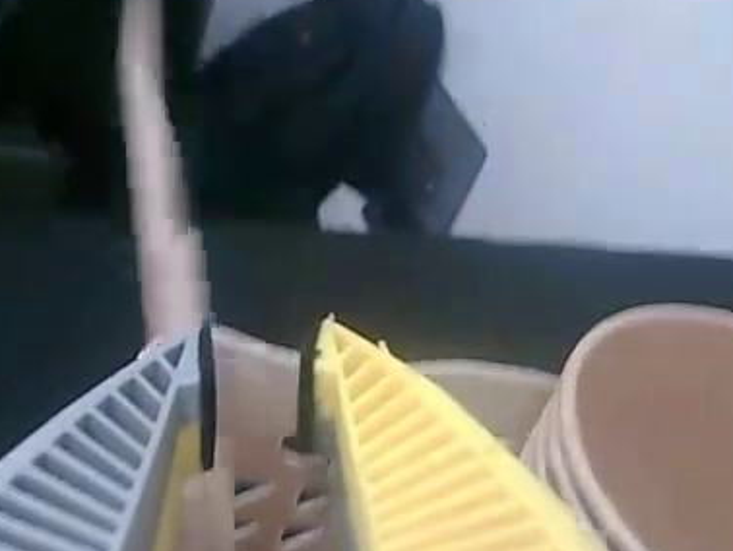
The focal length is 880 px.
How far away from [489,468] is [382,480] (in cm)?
1.1

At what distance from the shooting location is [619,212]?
70.1 centimetres

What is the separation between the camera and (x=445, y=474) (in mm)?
99

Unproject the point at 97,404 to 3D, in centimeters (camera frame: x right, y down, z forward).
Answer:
(-3.2, 1.5, 10.4)

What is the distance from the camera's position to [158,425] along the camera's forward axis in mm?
102

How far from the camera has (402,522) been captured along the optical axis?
0.092 metres

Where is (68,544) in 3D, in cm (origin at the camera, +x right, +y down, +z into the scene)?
(-2.9, 2.6, 8.5)

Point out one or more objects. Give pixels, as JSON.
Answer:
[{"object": "chopstick", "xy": [158, 181]}]

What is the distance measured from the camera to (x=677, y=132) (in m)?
0.646

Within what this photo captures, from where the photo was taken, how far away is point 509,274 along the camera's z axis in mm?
474

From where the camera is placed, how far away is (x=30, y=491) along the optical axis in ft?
0.299

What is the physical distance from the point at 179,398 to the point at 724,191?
59.2 centimetres

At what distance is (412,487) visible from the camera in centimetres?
9.6
